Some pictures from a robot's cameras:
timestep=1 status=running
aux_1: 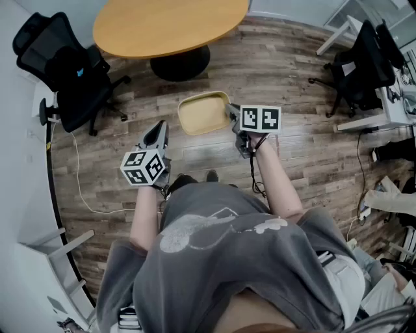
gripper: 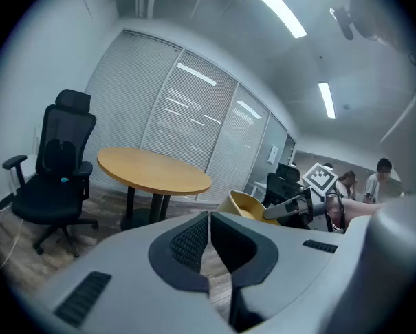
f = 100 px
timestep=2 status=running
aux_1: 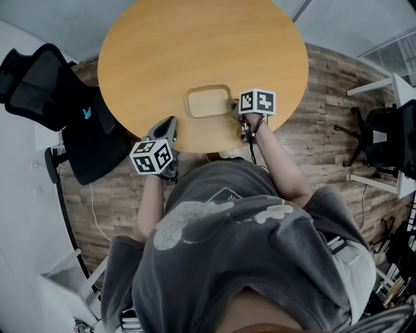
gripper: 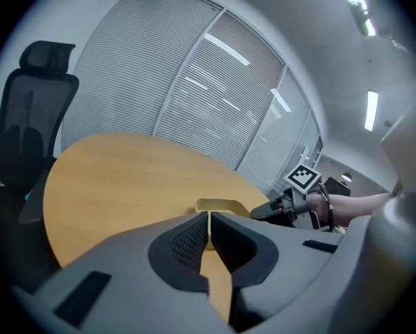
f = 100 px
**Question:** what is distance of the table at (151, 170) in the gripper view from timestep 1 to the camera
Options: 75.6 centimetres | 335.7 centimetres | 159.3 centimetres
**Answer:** 75.6 centimetres

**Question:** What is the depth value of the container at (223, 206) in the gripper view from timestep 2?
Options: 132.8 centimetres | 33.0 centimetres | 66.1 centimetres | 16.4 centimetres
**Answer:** 33.0 centimetres

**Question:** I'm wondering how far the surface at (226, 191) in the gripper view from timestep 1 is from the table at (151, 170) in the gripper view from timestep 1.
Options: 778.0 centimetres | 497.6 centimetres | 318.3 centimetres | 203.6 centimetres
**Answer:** 203.6 centimetres

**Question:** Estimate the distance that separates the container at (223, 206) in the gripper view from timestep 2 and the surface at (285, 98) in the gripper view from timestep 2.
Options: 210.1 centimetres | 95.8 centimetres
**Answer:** 210.1 centimetres

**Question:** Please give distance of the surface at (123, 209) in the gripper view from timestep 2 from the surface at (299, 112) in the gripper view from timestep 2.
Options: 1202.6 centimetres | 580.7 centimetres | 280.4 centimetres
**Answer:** 280.4 centimetres

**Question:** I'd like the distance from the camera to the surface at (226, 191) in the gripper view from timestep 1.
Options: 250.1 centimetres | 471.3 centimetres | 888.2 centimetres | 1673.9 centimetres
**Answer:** 250.1 centimetres

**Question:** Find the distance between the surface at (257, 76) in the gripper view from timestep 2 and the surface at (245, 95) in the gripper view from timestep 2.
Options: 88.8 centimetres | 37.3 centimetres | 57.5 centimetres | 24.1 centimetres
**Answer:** 37.3 centimetres

